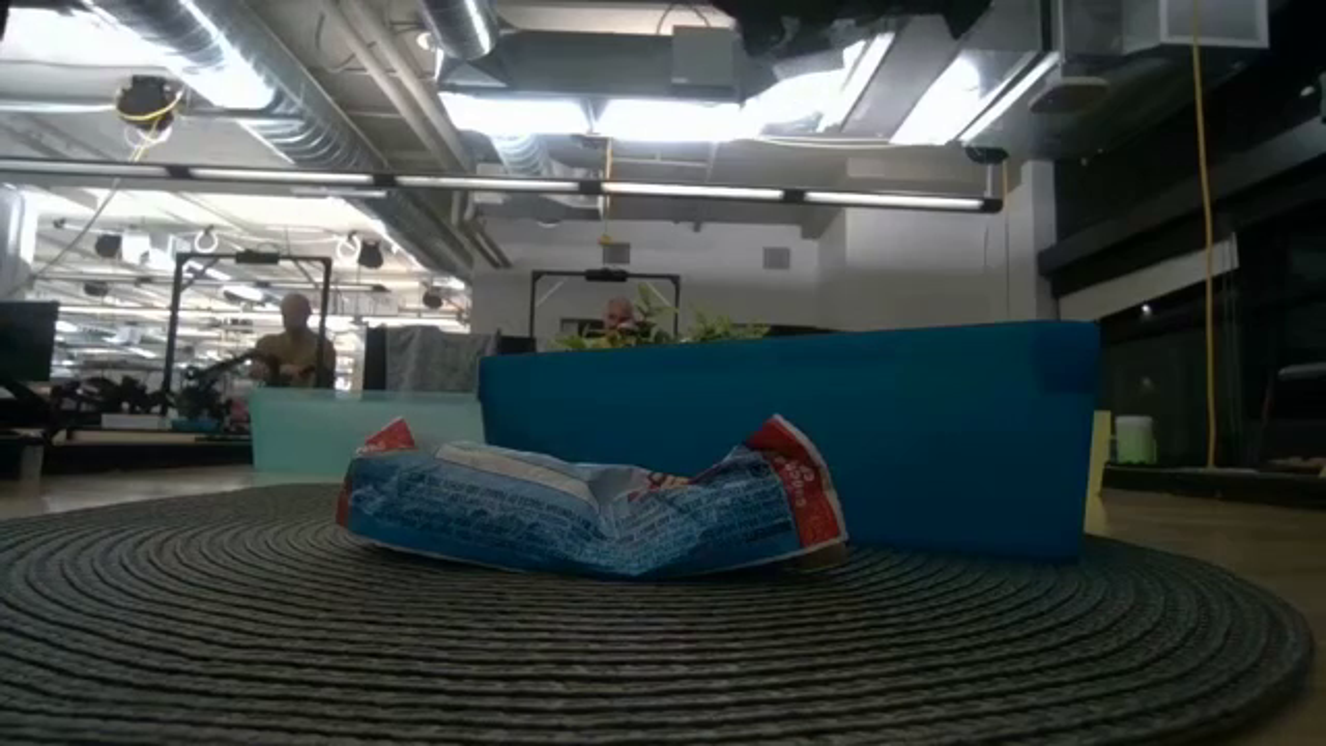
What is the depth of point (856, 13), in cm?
47.6
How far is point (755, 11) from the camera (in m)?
0.47
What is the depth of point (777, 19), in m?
0.48
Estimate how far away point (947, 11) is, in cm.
50.4
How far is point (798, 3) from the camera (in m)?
0.44
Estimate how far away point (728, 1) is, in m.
0.46
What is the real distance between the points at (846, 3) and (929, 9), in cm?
8.7
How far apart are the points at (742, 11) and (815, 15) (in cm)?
5.7
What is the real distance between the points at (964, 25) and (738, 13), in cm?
17.0
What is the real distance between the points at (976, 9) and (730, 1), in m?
0.18
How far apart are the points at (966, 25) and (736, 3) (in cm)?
17.5
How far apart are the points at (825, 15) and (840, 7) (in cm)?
1.7
